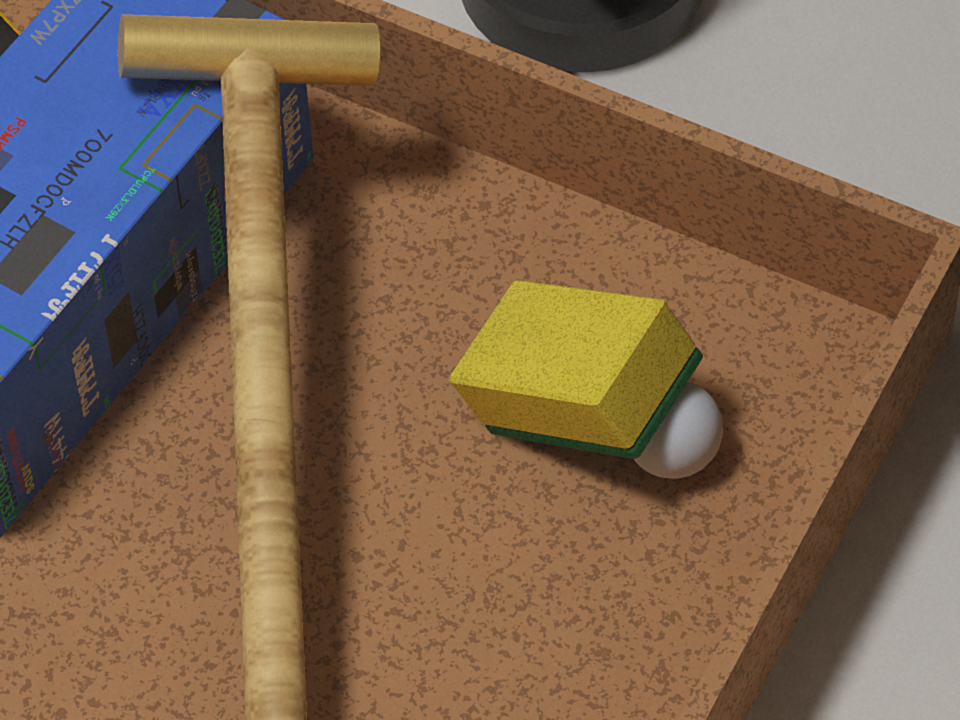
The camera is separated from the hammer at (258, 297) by 1.5 m.
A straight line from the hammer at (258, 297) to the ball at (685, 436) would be 0.2 m long.
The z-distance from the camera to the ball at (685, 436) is 1.6 m.
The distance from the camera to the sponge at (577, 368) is 1.5 m.
